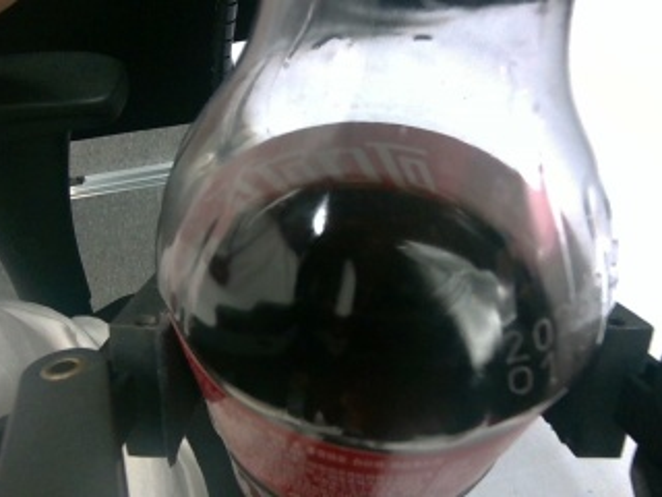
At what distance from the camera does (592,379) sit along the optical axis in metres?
0.08

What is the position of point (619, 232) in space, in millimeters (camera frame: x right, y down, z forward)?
(159, -9, 252)

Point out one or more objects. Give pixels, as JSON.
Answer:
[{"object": "clear cola bottle", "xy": [373, 288]}]

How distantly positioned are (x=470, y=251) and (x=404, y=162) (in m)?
0.02

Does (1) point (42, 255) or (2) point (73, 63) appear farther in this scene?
(1) point (42, 255)

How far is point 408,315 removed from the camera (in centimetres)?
6.5

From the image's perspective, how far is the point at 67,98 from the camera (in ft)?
0.94

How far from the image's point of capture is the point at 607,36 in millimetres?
417

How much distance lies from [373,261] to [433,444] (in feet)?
0.09

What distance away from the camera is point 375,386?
6.5 cm

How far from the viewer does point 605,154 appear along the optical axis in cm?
30.0

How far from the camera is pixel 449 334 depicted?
66mm

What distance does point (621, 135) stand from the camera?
313 mm

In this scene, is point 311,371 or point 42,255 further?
point 42,255

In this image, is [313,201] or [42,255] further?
[42,255]

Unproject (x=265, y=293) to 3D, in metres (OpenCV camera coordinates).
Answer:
(-0.010, 0.007, 0.067)

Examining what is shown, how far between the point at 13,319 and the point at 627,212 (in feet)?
1.08
